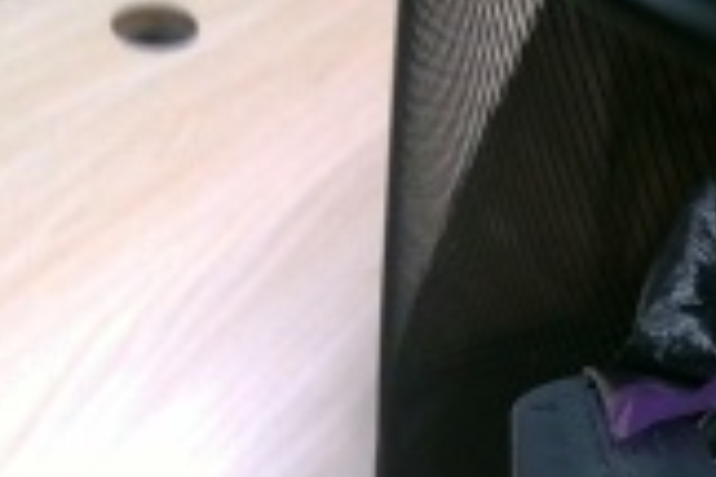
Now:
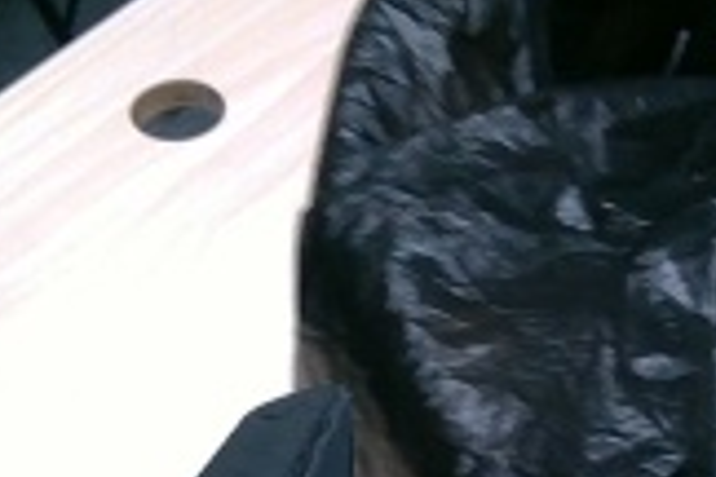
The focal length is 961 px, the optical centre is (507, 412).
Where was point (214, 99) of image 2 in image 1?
[188, 24]
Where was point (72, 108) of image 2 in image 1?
[52, 14]
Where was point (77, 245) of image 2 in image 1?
[58, 117]
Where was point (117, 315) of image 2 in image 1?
[93, 174]
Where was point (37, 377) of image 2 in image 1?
[17, 214]
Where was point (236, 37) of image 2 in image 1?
out of view
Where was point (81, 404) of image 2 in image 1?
[58, 238]
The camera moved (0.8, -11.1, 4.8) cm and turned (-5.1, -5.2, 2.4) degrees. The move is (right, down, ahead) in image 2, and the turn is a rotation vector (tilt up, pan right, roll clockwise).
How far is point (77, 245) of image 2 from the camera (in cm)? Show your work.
In image 1: (58, 117)
Lens distortion: small
With the camera's turn undone = (58, 117) rotated by (5.1, 5.2, -2.4) degrees = (135, 51)
Disparity in y = 51 − 245 = -194 px
Pixels from centre = 51 − 412 = -361 px
Depth = (focal length × move down − pixels from centre × move ahead) / disparity = (961 × (-11.1) − (-361) × 4.8) / (-194) = (-10667.1 − (-1732.8)) / (-194) = -8934.3 / (-194) = 46.1 cm
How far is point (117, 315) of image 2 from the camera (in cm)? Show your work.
In image 1: (93, 174)
Lens distortion: small
With the camera's turn undone = (93, 174) rotated by (5.1, 5.2, -2.4) degrees = (173, 107)
Disparity in y = 107 − 315 = -208 px
Pixels from centre = 107 − 412 = -305 px
Depth = (focal length × move down − pixels from centre × move ahead) / disparity = (961 × (-11.1) − (-305) × 4.8) / (-208) = (-10667.1 − (-1464)) / (-208) = -9203.1 / (-208) = 44.2 cm
